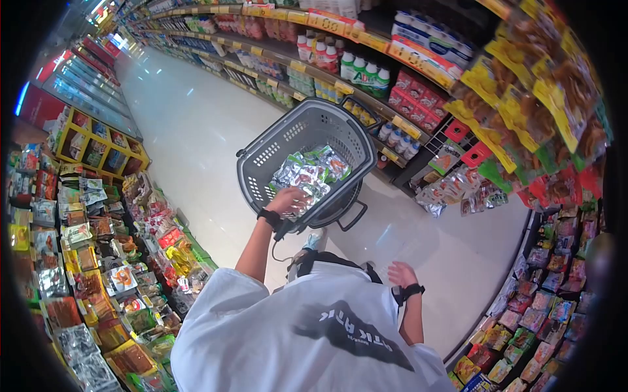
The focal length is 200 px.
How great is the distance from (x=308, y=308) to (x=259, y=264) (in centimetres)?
19.4

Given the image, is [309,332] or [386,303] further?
[386,303]

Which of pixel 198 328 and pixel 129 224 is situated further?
pixel 129 224

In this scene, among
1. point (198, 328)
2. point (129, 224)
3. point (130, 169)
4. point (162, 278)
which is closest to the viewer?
point (198, 328)

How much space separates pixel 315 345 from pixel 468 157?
645mm

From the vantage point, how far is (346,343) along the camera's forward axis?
0.22m

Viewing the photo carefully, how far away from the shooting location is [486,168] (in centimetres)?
47.8

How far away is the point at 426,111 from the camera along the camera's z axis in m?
0.56

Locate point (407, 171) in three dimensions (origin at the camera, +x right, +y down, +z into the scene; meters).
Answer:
(0.554, -0.121, 1.085)

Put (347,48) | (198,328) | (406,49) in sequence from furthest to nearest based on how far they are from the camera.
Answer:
(347,48), (406,49), (198,328)

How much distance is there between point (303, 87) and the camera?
102.0cm

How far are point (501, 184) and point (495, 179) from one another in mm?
35

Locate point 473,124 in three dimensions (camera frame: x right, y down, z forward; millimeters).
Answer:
(433, -184, 391)

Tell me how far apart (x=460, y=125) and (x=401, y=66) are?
0.26 meters

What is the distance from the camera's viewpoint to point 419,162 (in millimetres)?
893

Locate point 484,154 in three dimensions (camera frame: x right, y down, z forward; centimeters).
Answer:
(51.2, -11.4, 42.7)

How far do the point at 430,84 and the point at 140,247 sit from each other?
7.147 ft

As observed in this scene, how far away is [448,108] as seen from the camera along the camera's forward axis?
40.8 cm

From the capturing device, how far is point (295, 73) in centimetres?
93.1

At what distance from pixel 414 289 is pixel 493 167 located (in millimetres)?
470

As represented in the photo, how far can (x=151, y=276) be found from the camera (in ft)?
3.26

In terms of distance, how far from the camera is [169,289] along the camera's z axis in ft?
3.74

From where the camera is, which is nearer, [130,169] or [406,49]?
[406,49]
